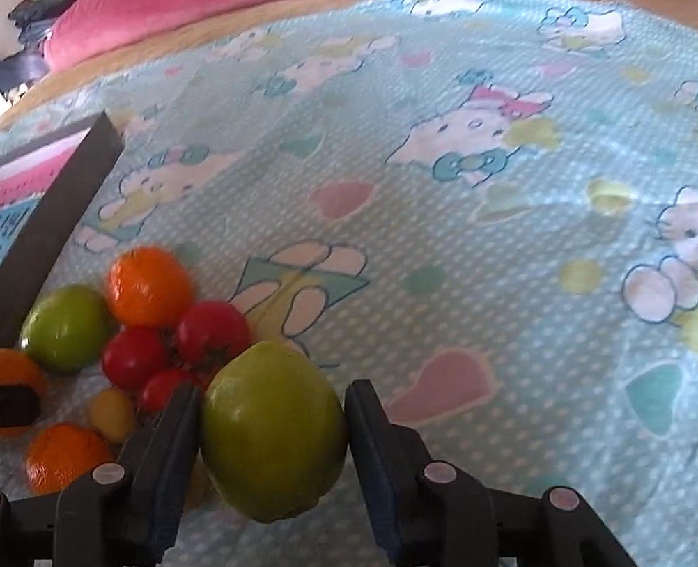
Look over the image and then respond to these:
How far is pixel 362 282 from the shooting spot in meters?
0.183

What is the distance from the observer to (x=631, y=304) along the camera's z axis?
5.57 inches

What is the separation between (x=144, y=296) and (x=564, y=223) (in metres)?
0.193

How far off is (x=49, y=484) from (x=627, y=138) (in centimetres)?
33.8

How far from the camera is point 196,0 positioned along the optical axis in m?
0.593

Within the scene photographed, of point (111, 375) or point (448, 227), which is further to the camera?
point (448, 227)

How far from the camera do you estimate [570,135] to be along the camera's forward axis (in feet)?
0.706

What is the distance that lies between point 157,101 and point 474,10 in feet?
1.146

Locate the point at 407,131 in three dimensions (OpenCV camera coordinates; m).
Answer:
(0.038, -0.092, 0.248)

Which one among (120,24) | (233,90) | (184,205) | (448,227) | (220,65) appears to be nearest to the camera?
(448,227)

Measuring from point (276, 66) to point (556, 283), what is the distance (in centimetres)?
32.3

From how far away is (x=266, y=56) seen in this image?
388 mm

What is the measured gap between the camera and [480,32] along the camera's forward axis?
32.8 centimetres

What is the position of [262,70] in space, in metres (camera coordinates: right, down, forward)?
(-0.075, -0.203, 0.364)

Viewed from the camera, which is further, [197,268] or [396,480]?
[197,268]

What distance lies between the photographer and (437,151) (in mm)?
229

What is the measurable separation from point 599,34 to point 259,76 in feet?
1.091

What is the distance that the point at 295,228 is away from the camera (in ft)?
0.701

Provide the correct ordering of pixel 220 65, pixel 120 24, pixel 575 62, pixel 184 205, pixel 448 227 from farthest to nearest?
pixel 120 24
pixel 220 65
pixel 575 62
pixel 184 205
pixel 448 227

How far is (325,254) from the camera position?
0.651ft

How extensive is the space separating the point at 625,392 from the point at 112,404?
197mm

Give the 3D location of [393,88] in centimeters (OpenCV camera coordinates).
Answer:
(3.6, -13.9, 28.6)

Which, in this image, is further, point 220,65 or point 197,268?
point 220,65
